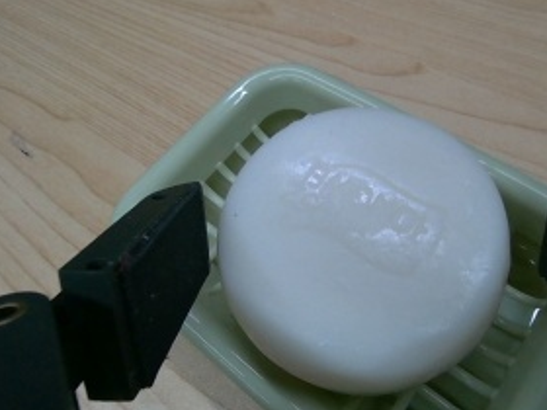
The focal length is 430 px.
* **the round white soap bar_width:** 6.1 cm
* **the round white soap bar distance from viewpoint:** 8.8 cm
